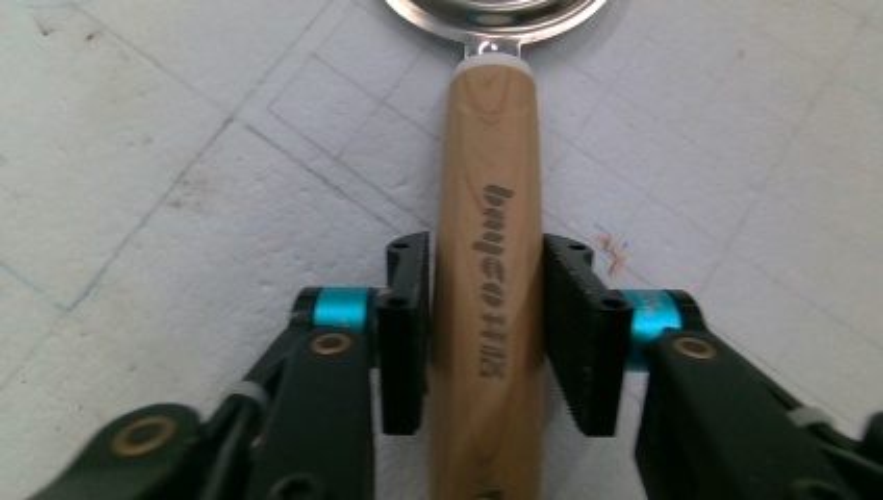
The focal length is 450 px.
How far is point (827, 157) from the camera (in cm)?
12.1
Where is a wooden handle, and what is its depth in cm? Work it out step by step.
Pixel: (486, 361)
Edge pixels: (436, 278), (540, 278)
Apparent size = 540 - 436 = 104 px
Real size ≈ 1.9 cm
Distance = focal length × real size / apparent size = 450 × 1.9 / 104 = 8.2 cm
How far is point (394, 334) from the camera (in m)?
0.070
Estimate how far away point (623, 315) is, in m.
0.066
